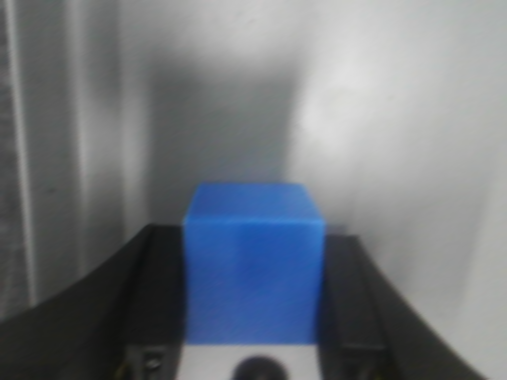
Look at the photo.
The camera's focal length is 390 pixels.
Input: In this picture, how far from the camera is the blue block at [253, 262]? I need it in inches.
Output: 3.8 inches
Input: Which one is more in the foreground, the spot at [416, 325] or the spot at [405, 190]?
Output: The spot at [416, 325]
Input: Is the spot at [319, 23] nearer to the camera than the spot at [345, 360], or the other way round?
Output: The spot at [345, 360]
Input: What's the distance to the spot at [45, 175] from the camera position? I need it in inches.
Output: 4.7 inches
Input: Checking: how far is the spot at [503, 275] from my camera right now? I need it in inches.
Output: 5.6 inches
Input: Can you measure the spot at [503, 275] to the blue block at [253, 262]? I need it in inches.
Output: 4.1 inches
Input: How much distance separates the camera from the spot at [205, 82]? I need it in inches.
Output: 4.7 inches
